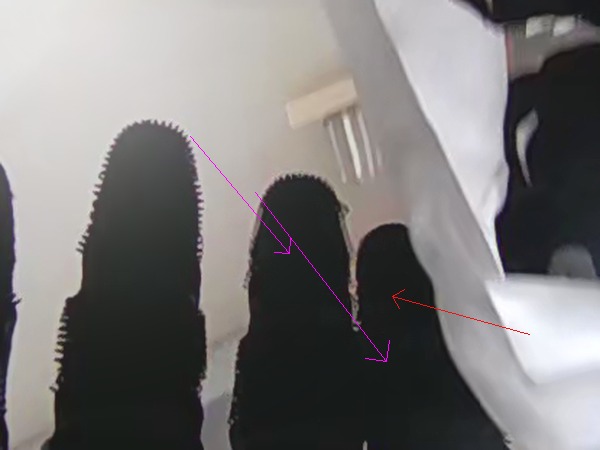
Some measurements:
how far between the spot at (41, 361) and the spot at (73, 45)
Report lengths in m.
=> ~0.283 m
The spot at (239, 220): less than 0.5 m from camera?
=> no
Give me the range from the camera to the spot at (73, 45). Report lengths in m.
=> ~0.652 m
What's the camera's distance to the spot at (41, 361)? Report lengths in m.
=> ~0.724 m
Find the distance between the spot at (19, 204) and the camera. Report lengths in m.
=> ~0.675 m
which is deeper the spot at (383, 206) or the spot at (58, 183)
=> the spot at (383, 206)
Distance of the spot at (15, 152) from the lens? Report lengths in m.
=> ~0.657 m
